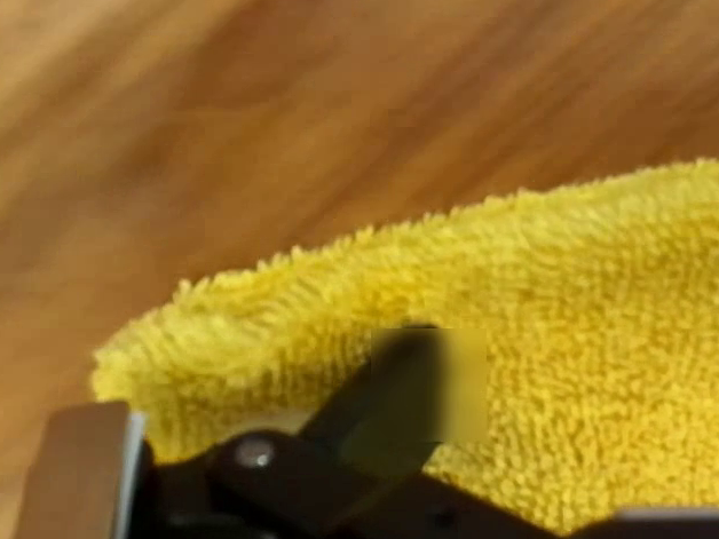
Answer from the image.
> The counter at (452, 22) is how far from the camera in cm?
14.3 cm
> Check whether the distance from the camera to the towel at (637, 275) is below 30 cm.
Yes
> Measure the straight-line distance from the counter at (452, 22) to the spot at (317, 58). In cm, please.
2.4 cm
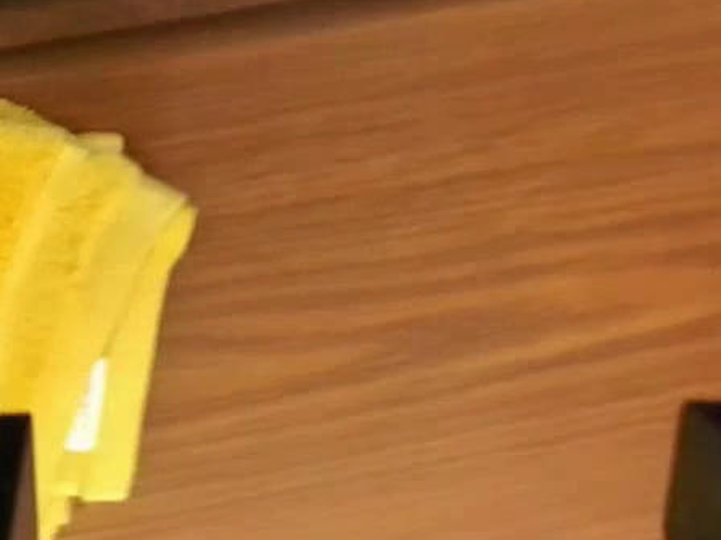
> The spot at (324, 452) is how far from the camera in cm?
47.4 cm
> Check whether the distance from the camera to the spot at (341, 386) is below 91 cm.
Yes
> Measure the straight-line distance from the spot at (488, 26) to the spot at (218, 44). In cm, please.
9.3 cm
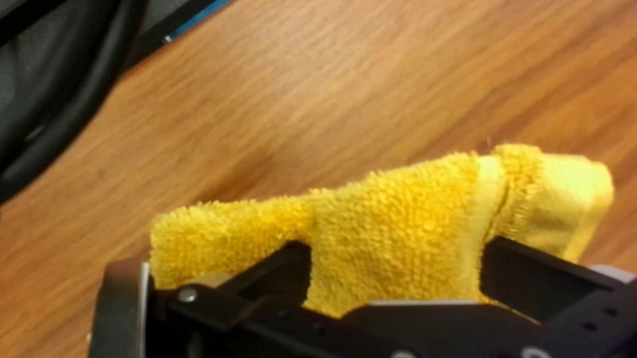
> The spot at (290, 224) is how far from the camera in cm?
13.5 cm
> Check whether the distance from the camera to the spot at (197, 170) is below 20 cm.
Yes
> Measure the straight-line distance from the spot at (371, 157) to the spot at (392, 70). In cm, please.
3.7 cm
